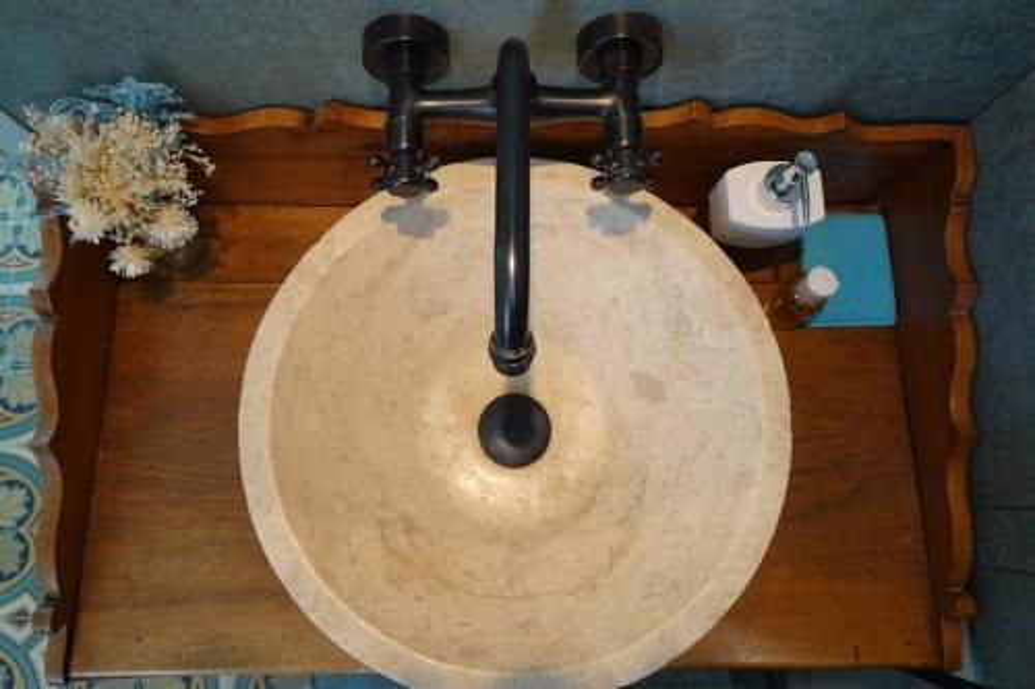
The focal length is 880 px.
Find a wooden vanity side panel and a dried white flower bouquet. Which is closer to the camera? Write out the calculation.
Wooden vanity side panel: pixel (938, 363), depth: about 69.4 cm
Dried white flower bouquet: pixel (119, 170), depth: about 62.6 cm
Compare the depths: 62.6 < 69.4
Answer: dried white flower bouquet
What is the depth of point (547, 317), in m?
0.674
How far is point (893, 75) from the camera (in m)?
0.648
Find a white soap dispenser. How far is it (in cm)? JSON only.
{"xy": [766, 201], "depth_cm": 67.9}
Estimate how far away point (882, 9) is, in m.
0.586
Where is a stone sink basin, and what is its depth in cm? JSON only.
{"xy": [555, 518], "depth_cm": 64.4}
